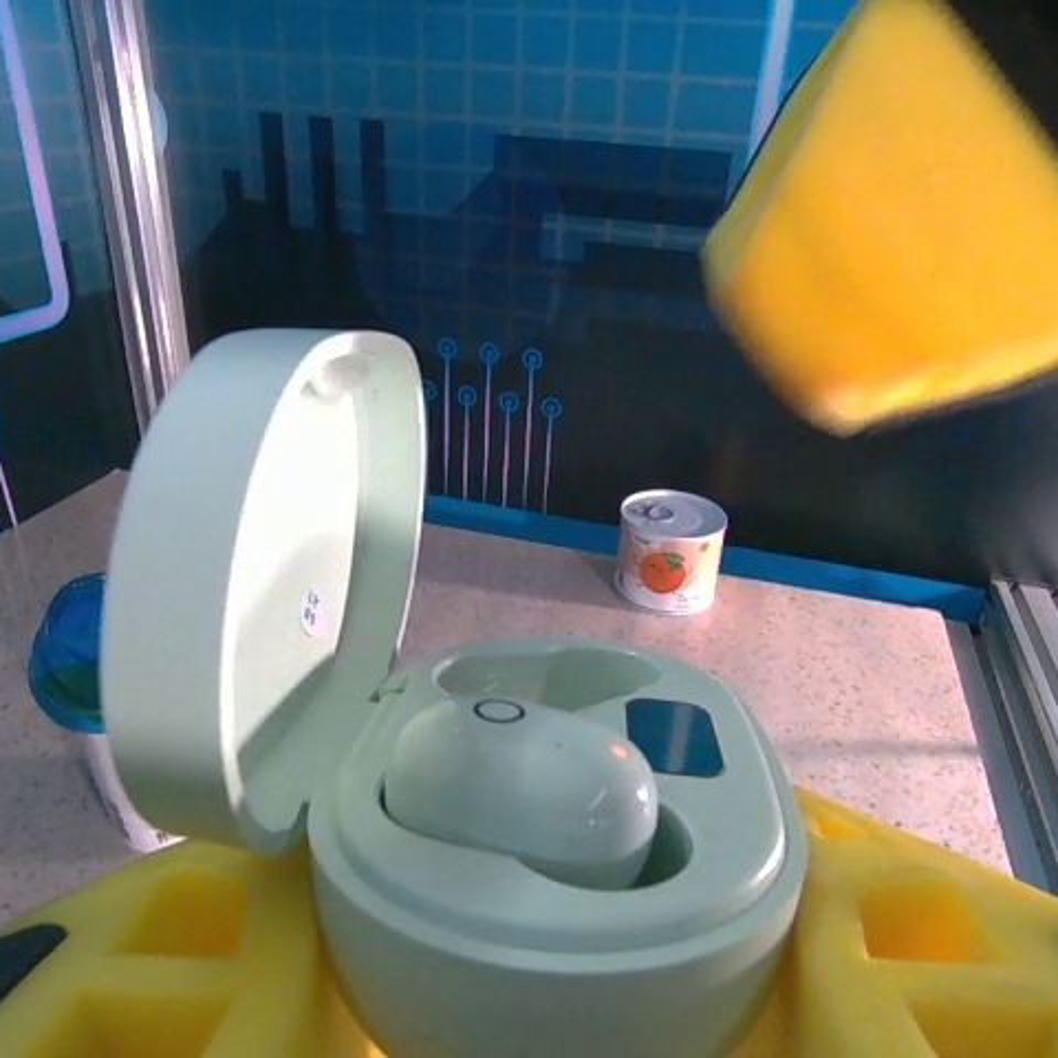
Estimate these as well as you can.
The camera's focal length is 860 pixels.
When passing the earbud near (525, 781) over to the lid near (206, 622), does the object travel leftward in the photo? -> yes
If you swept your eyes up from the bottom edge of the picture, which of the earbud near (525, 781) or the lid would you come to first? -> the earbud
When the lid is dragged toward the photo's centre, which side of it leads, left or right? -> right
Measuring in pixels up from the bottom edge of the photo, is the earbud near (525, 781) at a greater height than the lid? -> no
